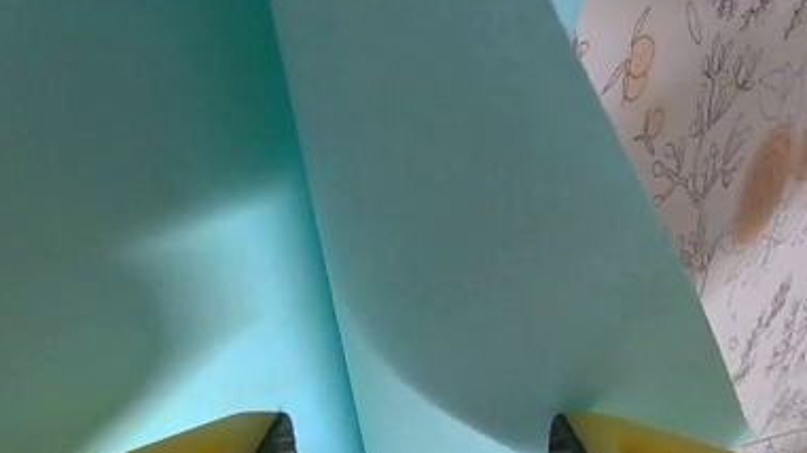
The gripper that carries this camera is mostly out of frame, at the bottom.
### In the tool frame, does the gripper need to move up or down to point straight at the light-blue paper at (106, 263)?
up

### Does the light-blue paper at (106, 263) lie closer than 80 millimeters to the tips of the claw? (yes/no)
yes

